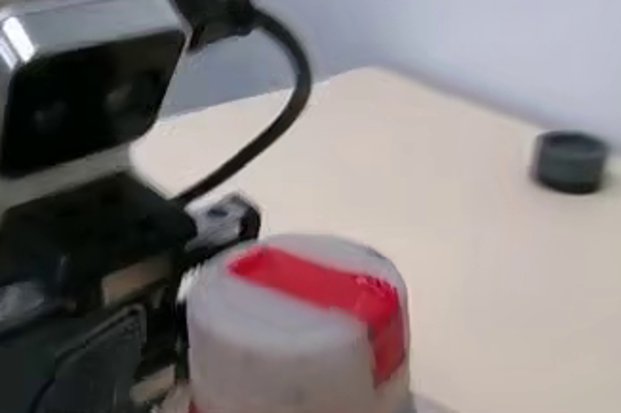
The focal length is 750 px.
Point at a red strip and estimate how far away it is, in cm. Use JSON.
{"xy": [360, 295], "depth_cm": 13.0}
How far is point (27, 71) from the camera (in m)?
0.137
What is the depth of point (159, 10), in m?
0.151
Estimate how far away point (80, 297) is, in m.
0.169
